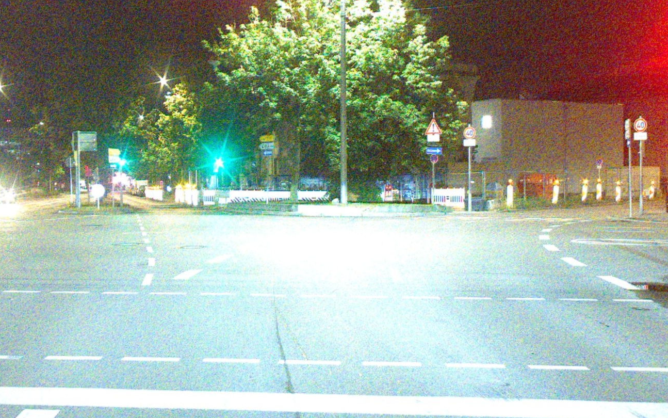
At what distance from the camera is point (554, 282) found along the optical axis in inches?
511

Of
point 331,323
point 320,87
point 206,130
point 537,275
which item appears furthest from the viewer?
point 206,130

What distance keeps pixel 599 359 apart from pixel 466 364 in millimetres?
1242

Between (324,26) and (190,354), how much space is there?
37.4 metres

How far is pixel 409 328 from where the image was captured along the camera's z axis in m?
9.04

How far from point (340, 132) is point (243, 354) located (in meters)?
39.8

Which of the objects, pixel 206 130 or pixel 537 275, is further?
pixel 206 130

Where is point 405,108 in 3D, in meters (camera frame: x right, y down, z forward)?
(3.94, -5.31, 46.07)

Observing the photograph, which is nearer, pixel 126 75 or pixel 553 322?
pixel 553 322

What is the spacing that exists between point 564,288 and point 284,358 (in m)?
6.29

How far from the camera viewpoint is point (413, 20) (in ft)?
155

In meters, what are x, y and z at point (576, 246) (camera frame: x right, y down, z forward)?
(5.34, 0.79, 18.78)

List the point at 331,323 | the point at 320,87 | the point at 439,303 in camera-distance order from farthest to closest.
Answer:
1. the point at 320,87
2. the point at 439,303
3. the point at 331,323

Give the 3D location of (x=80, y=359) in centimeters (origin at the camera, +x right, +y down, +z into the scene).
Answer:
(-221, 125, 717)

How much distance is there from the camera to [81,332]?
846 cm

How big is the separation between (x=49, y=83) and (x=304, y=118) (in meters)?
25.8

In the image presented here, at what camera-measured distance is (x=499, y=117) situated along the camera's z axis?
75952 millimetres

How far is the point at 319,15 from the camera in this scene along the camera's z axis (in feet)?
141

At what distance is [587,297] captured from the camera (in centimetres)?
1142

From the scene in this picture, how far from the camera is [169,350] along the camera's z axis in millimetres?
7652

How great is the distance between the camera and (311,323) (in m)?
9.21

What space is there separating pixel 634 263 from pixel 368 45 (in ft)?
103

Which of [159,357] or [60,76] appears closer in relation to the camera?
[159,357]
